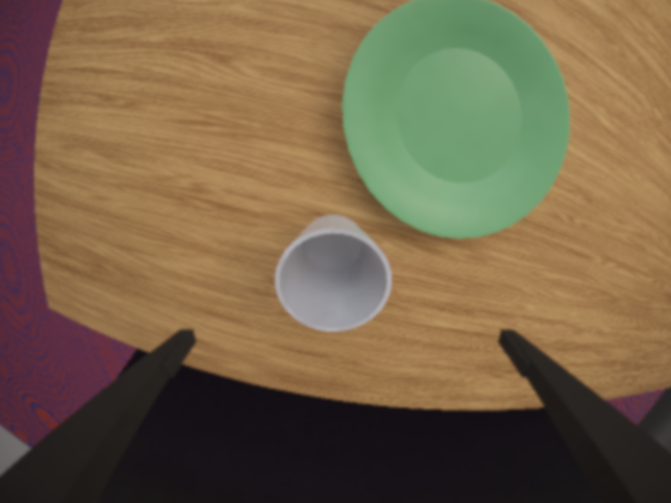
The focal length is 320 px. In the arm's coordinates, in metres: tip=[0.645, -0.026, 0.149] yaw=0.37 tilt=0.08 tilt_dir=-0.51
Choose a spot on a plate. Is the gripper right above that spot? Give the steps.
Plate: at (455, 115)
Where the gripper would land: (338, 229)
Offset right in the picture ~ 0.105 m
Offset up in the picture ~ 0.079 m
Picture right, in the arm's axes = (cos(yaw), sin(yaw)) = (cos(0.37), sin(0.37)) = (0.932, 0.362)
Picture up, in the arm's axes = (-sin(yaw), cos(yaw)) = (-0.362, 0.932)
Move = offset right * picture right + offset up * picture up = 0.105 * (0.932, 0.362) + 0.079 * (-0.362, 0.932) = (0.069, 0.112) m
Target = tip + move = (0.645, -0.026) + (0.069, 0.112) = (0.714, 0.086) m
Distance to move = sqrt(0.069**2 + 0.112**2) = 0.132 m
Lined up (within 0.02 m)? 0.132 >= 0.02, so no
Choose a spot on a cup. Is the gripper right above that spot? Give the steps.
Cup: at (333, 275)
Where the gripper would land: (338, 229)
Offset right in the picture ~ -0.004 m
Offset up in the picture ~ -0.068 m
Picture right, in the arm's axes = (cos(yaw), sin(yaw)) = (cos(0.37), sin(0.37)) = (0.932, 0.362)
Picture up, in the arm's axes = (-sin(yaw), cos(yaw)) = (-0.362, 0.932)
Move = offset right * picture right + offset up * picture up = -0.004 * (0.932, 0.362) + (-0.068) * (-0.362, 0.932) = (0.021, -0.065) m
Target = tip + move = (0.645, -0.026) + (0.021, -0.065) = (0.666, -0.091) m
Distance to move = sqrt(0.021**2 + (-0.065)**2) = 0.068 m
Lined up (within 0.02 m)? 0.068 >= 0.02, so no
